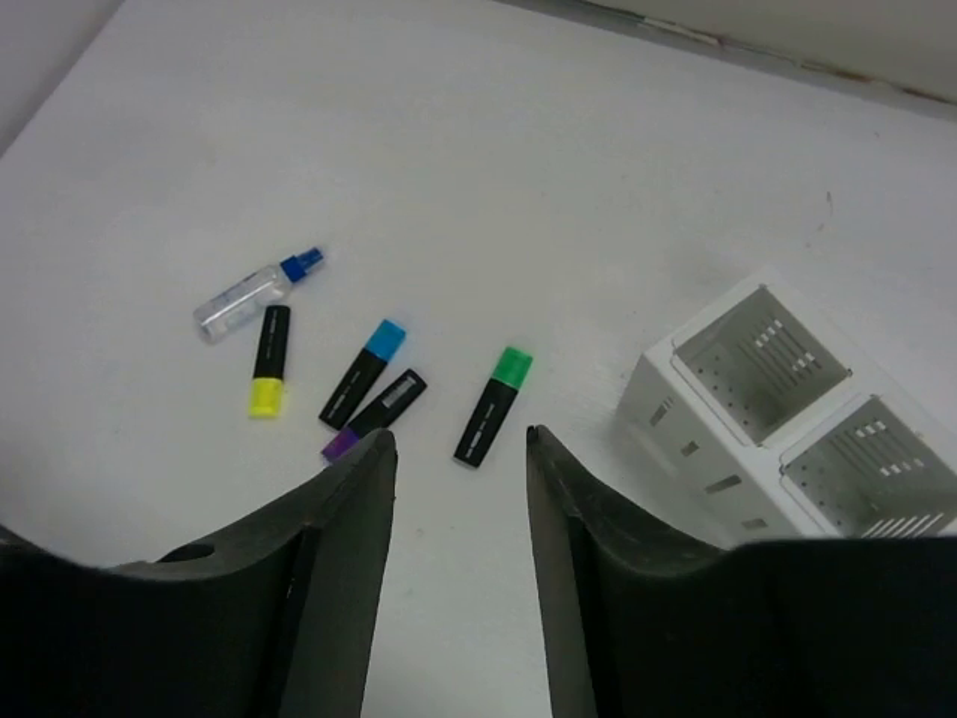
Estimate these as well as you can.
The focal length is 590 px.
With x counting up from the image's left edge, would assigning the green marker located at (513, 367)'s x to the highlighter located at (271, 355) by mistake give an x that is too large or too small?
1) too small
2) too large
2
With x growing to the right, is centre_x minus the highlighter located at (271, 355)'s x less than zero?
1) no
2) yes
1
